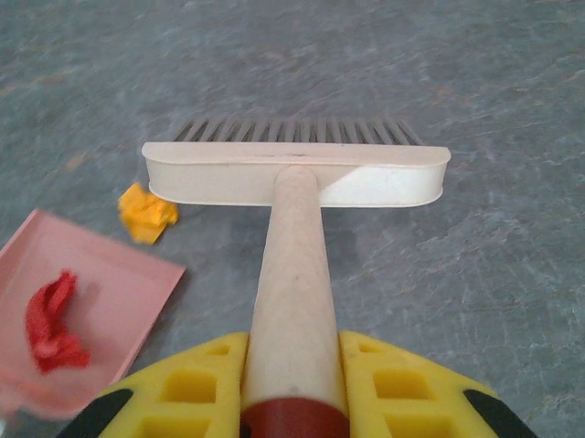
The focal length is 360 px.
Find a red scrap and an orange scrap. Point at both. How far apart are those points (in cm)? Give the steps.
Red scrap: at (51, 319), depth ~ 26.4 cm
Orange scrap: at (147, 213), depth ~ 29.8 cm
Gap across the image ~ 9.9 cm
Depth gap = 29.8 - 26.4 = 3.4 cm
Total distance = sqrt(gap across the image**2 + depth gap**2) = sqrt(9.9**2 + 3.4**2) = 10.5 cm
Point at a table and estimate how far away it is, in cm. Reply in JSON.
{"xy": [475, 274], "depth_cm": 30.3}
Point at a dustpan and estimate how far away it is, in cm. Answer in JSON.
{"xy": [109, 283], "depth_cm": 29.6}
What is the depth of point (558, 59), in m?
0.372
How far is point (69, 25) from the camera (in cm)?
37.5
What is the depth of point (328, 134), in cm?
20.2
